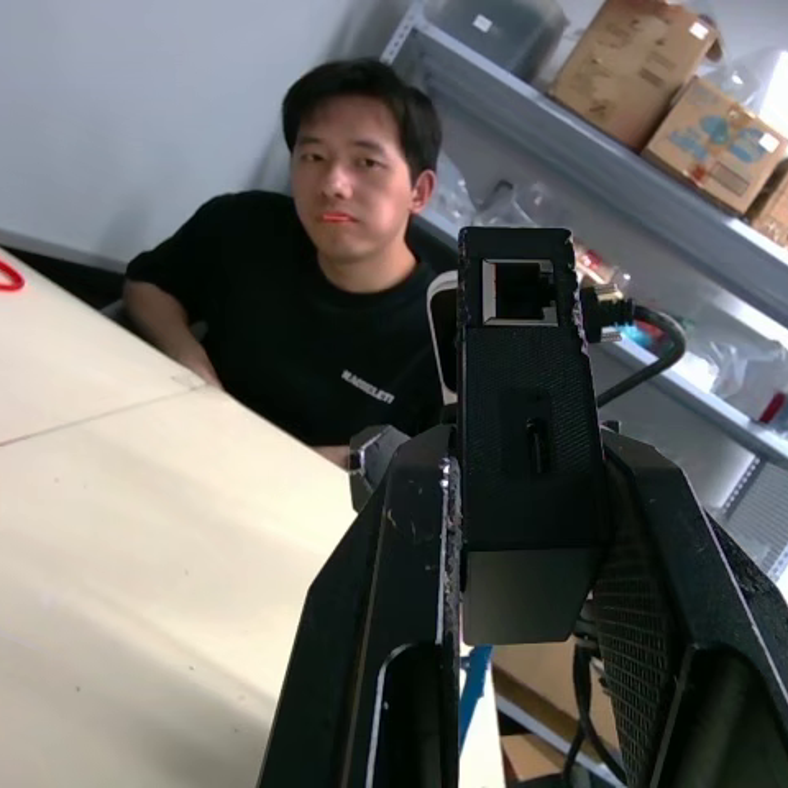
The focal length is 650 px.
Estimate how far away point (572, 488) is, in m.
0.089
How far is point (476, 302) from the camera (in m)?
0.113
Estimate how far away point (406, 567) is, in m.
0.065
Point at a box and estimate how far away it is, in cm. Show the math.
Location: (711, 140)
Edge pixels: (668, 114), (766, 180)
Span in the image = √((766 − 668)² + (180 − 114)²) = 118 px
Real span ≈ 25.6 cm
Depth = focal length × real span / span in the image = 650 × 25.6 / 118 = 141.0 cm
